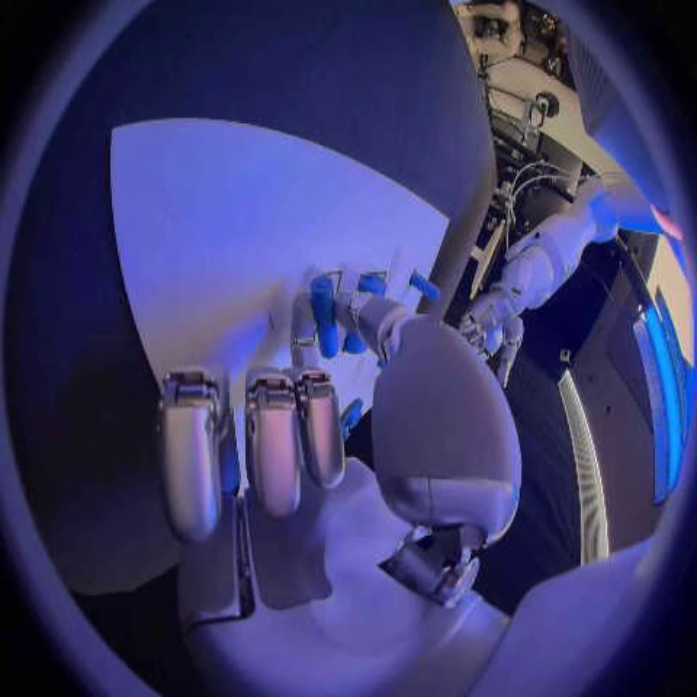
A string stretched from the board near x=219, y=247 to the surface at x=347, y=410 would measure 30.5 cm.
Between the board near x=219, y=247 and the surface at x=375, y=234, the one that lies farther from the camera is the surface at x=375, y=234.
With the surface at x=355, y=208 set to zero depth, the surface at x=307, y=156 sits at -4.7 cm.
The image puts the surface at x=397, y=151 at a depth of 13.5 cm.
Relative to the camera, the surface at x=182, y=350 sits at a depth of 9.2 cm.
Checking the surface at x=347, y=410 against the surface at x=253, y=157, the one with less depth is the surface at x=253, y=157.
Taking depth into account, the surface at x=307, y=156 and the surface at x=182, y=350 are 11.7 cm apart.
